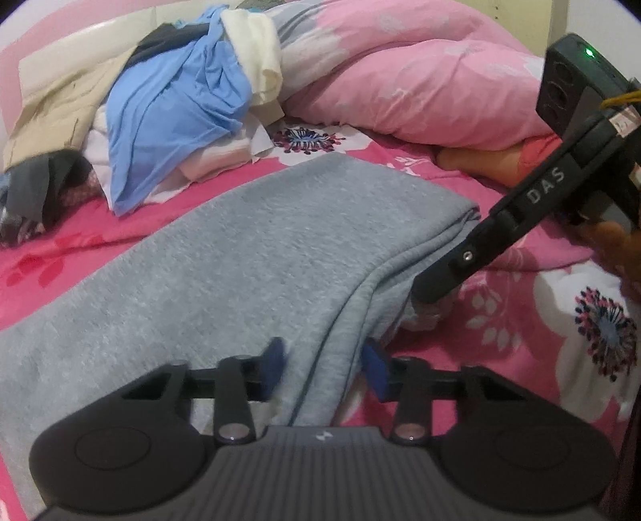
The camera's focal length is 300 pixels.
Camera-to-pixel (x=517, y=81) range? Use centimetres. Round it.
27 cm
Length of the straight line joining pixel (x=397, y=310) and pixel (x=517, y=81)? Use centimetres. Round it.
36 cm
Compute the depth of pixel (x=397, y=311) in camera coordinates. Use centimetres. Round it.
18 cm
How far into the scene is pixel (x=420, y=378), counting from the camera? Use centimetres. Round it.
8 cm
